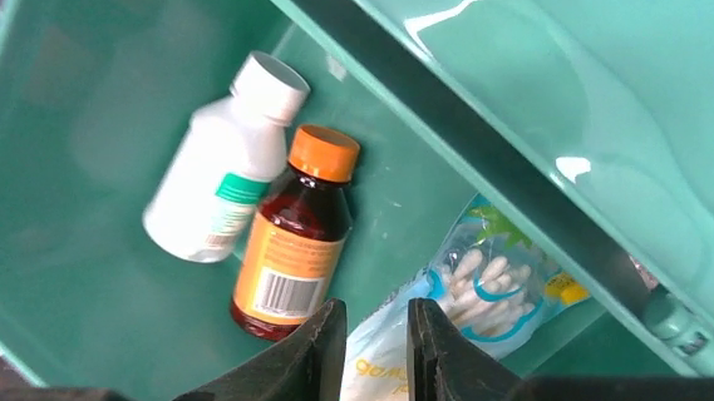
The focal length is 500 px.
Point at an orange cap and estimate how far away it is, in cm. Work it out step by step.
Location: (325, 154)
Edges: (293, 143), (354, 163)
Apparent size = √((354 − 293)² + (163 − 143)²) = 64 px
True size ≈ 2.7 cm
Distance from the camera = focal length × true size / apparent size = 500 × 2.7 / 64 = 21.1 cm
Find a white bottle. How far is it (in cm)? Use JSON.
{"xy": [223, 163], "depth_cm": 21.5}
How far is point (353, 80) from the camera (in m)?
0.231
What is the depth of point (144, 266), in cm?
22.8
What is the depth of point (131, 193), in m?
0.227
